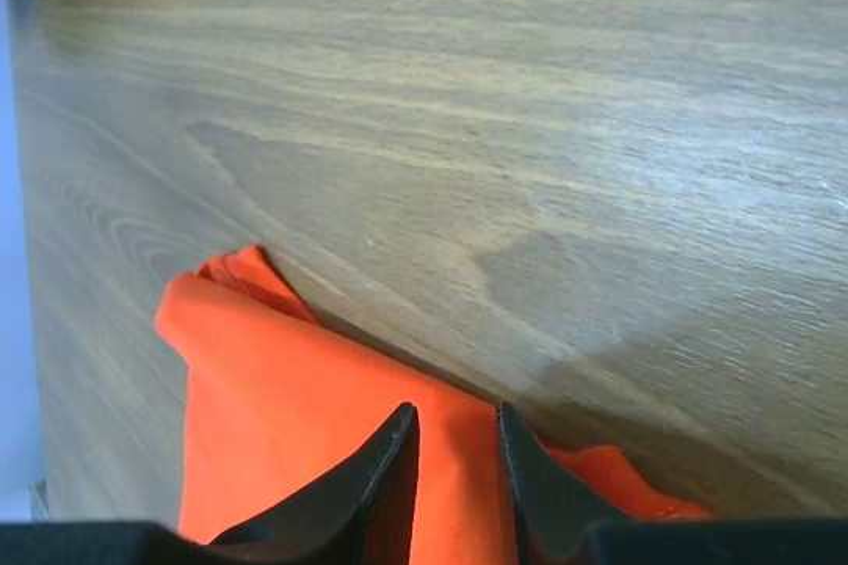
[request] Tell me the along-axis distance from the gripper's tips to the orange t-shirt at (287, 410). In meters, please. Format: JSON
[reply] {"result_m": 0.038}
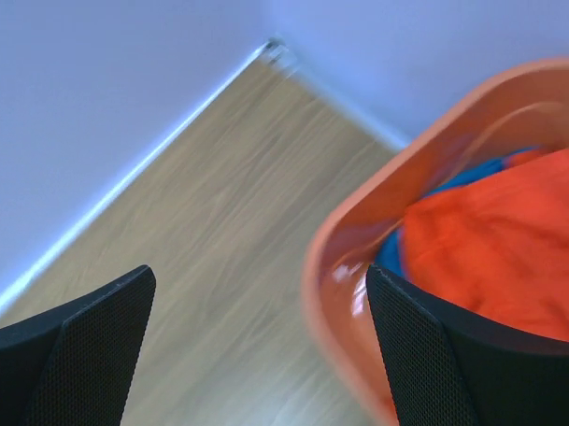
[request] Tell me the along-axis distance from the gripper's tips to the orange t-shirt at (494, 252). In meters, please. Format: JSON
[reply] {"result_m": 0.098}
